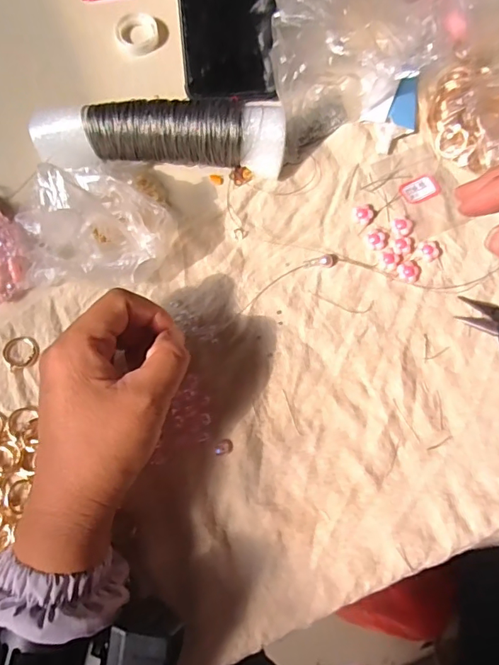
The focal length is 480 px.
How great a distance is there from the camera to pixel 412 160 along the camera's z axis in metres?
0.371

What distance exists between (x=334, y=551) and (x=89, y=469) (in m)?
0.164

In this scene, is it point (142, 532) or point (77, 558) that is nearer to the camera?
point (77, 558)

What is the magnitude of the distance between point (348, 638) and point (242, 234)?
72.4 cm

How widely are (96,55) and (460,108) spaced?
0.952 feet

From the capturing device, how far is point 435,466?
0.314m

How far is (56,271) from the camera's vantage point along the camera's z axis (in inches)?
11.93

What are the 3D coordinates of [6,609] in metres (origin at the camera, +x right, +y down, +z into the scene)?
(-0.116, 0.133, 0.223)

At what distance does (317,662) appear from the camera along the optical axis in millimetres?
755

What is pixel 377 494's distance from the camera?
0.308 m

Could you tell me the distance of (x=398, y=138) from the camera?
372 millimetres

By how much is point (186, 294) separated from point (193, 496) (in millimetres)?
138

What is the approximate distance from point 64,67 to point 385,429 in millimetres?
381

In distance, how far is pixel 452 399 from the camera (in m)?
0.326

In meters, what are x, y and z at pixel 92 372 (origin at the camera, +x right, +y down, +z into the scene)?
(-0.082, 0.021, 0.248)

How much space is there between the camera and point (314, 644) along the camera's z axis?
76.6cm

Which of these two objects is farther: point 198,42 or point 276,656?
point 276,656

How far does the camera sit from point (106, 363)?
0.835 feet

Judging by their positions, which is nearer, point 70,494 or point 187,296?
point 70,494

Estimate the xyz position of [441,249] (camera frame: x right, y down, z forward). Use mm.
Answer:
(140, -60, 350)

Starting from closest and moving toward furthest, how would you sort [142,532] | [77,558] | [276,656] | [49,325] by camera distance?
[77,558]
[142,532]
[49,325]
[276,656]

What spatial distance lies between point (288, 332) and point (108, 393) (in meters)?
0.139

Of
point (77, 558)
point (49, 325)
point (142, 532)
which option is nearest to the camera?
point (77, 558)
